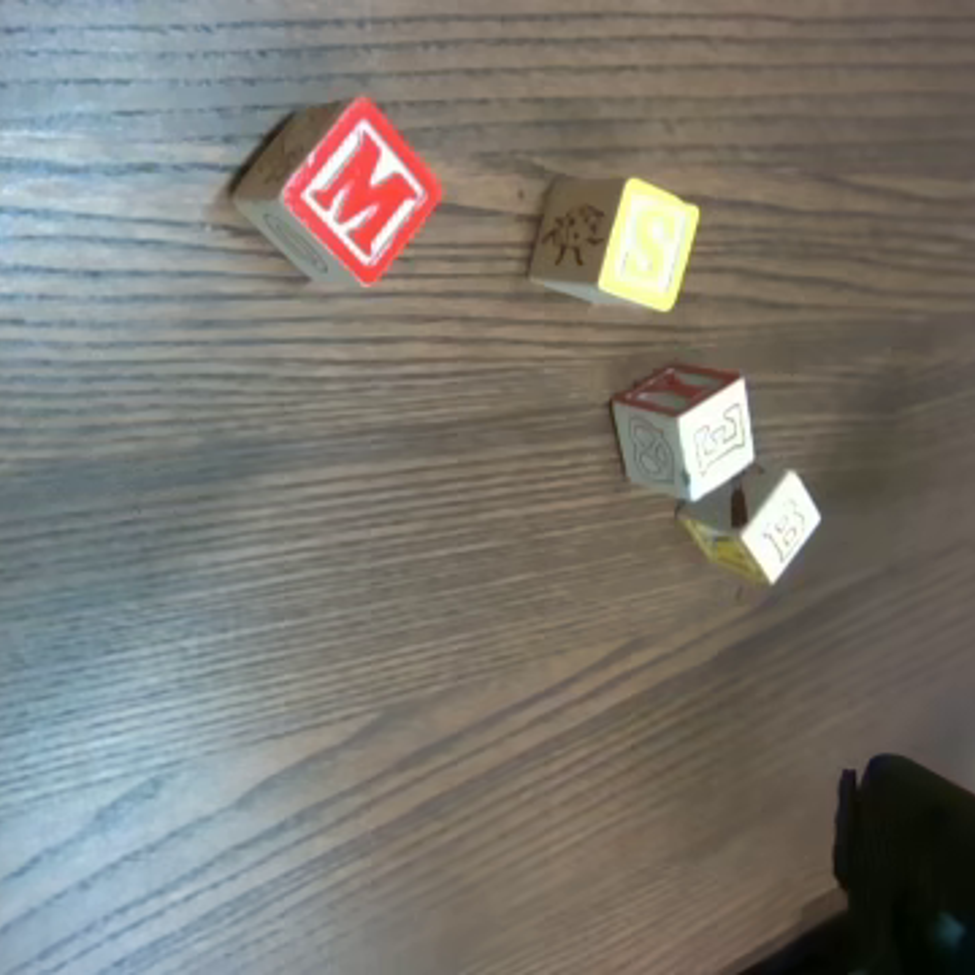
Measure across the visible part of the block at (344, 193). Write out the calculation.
Actual span ≈ 3.9 cm
Opposite edges: (280, 133), (402, 248)
Span in the image = sqrt((402 - 280)^2 + (248 - 133)^2) = 168 px
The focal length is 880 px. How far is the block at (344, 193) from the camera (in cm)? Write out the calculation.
Distance from the camera = focal length * actual span / span in the image = 880 * 3.9 / 168 = 20.4 cm
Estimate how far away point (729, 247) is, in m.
0.294
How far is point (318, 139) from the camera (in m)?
0.188
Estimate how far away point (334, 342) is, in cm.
23.4
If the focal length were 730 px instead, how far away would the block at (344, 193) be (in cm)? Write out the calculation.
Distance from the camera = focal length * actual span / span in the image = 730 * 3.9 / 168 = 16.9 cm
